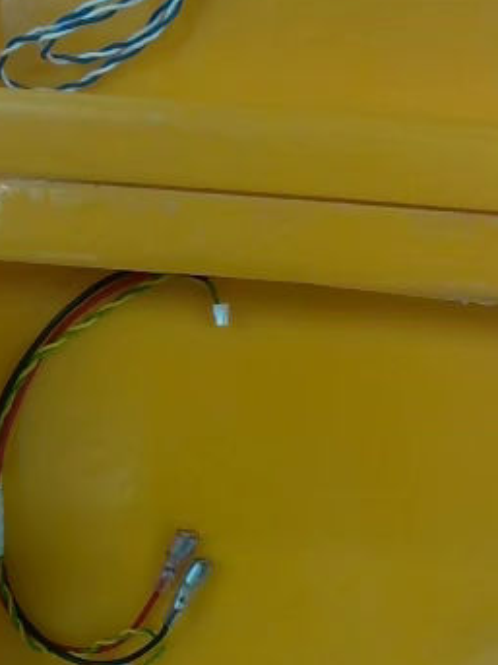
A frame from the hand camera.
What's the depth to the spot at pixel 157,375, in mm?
221mm
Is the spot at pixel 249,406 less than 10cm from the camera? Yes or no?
No
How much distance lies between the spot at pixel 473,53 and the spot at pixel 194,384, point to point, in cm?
11.3cm
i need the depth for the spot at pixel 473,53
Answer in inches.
7.8in
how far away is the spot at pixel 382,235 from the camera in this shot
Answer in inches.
5.6in
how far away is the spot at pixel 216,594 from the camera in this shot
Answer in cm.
23.0cm
